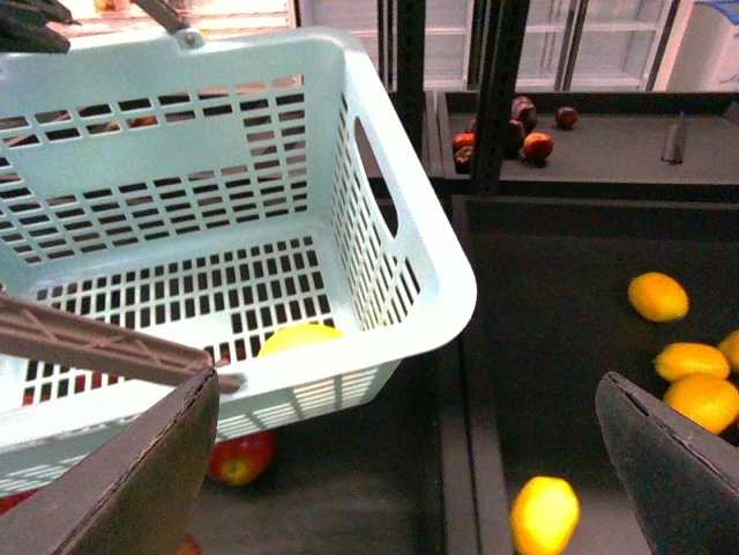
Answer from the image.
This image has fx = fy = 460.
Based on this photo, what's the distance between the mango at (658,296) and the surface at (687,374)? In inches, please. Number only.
6.1
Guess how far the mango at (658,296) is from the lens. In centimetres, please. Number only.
65.6
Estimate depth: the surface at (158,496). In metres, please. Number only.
0.076
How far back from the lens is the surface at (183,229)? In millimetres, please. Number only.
459
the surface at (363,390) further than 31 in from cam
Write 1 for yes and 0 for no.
0
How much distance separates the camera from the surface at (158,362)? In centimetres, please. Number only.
18.4
